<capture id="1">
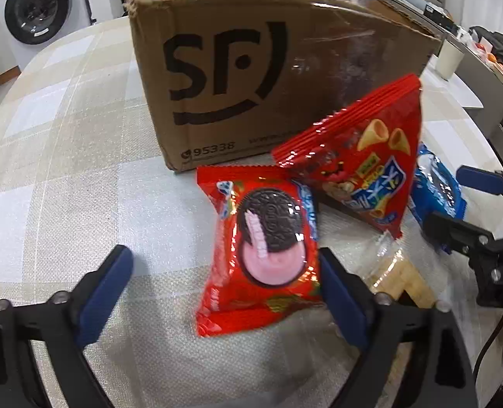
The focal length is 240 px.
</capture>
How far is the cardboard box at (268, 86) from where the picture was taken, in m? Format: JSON {"answer_m": 0.117}
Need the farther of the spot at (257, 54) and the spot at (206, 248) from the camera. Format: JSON {"answer": "spot at (206, 248)"}
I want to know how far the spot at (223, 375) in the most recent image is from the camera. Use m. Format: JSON {"answer_m": 0.101}
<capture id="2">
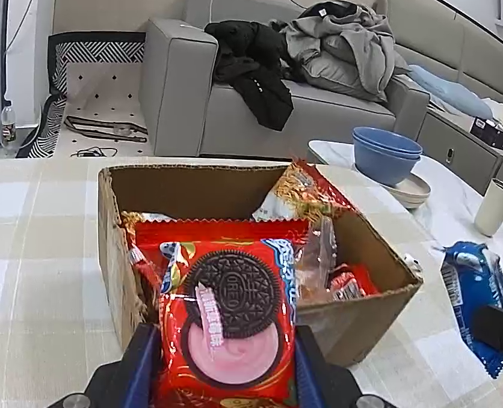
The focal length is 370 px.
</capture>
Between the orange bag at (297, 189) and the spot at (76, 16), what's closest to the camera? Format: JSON {"answer": "orange bag at (297, 189)"}
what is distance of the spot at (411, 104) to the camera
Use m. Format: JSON {"answer_m": 2.272}
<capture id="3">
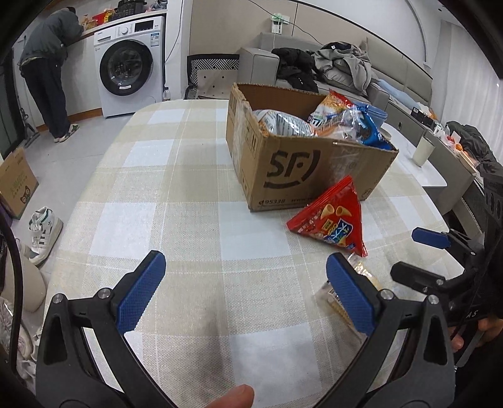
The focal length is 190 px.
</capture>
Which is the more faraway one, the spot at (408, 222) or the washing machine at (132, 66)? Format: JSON {"answer": "washing machine at (132, 66)"}
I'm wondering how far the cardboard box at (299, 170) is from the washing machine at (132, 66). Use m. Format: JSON {"answer_m": 2.200}
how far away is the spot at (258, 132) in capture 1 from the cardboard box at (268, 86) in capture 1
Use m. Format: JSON {"answer_m": 0.034}
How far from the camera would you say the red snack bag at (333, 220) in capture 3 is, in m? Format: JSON {"answer_m": 0.225}
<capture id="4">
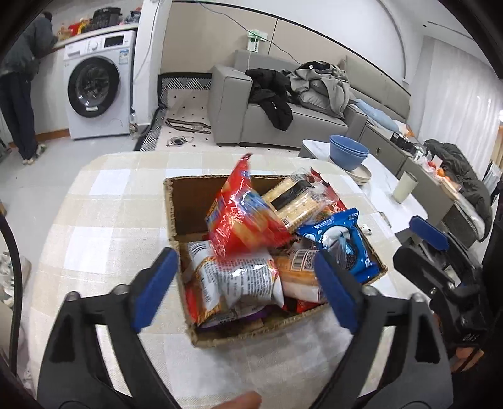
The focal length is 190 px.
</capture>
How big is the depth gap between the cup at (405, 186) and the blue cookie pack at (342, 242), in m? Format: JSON {"answer_m": 0.664}
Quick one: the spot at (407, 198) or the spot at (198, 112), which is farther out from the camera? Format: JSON {"answer": "spot at (198, 112)"}
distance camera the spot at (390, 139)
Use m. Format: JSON {"answer_m": 1.351}
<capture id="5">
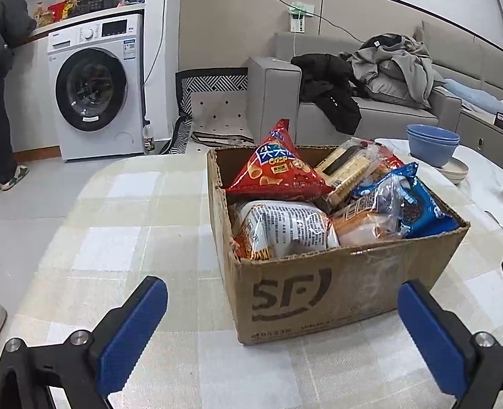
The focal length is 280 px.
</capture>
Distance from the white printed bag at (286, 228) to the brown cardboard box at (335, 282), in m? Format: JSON {"answer_m": 0.053}
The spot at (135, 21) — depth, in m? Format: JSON {"answer_m": 1.506}
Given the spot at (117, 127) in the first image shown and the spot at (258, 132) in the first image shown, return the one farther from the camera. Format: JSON {"answer": "spot at (117, 127) in the first image shown"}
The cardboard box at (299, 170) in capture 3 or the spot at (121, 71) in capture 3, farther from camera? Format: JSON {"answer": "spot at (121, 71) in capture 3"}
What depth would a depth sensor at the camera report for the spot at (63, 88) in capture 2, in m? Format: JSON {"answer_m": 2.495}
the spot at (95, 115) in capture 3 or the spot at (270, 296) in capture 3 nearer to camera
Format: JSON {"answer": "spot at (270, 296) in capture 3"}
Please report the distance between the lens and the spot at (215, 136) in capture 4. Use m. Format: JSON {"answer_m": 1.502}
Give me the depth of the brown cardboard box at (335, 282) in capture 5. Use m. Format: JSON {"answer_m": 0.179}
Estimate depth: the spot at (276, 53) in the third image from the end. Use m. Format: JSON {"answer_m": 1.327}
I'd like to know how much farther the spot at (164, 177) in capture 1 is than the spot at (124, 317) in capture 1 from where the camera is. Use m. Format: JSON {"answer_m": 0.046}
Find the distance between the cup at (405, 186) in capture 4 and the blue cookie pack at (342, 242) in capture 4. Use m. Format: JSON {"answer_m": 1.048}
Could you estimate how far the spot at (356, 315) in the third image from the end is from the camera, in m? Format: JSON {"answer_m": 0.069}
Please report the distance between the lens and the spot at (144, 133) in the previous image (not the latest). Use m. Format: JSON {"answer_m": 1.604}
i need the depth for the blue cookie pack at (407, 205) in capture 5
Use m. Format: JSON {"answer_m": 0.185}
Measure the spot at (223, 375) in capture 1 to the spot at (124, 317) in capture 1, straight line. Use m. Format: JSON {"answer_m": 0.062}
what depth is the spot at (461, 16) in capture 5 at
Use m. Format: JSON {"answer_m": 2.191}
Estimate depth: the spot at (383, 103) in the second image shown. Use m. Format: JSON {"answer_m": 2.424}
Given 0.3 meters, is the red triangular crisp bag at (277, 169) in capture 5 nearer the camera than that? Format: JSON {"answer": true}
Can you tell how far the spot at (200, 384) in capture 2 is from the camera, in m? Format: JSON {"answer_m": 0.096}
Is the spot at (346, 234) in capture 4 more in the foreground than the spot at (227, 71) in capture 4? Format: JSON {"answer": true}
